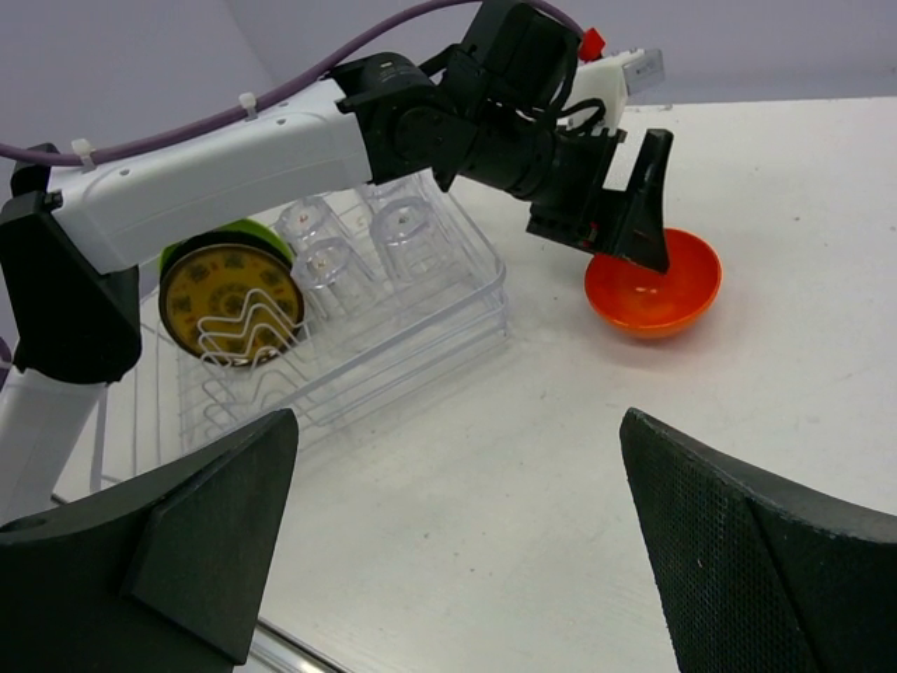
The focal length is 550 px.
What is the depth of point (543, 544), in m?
0.430
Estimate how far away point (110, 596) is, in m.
0.070
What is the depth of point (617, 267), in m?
0.506
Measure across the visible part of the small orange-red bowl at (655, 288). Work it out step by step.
Actual size ≈ 11.1 cm
Edges: (594, 311), (720, 263)
Size in pixels = √((720 - 594)² + (311 - 263)²) = 135 px
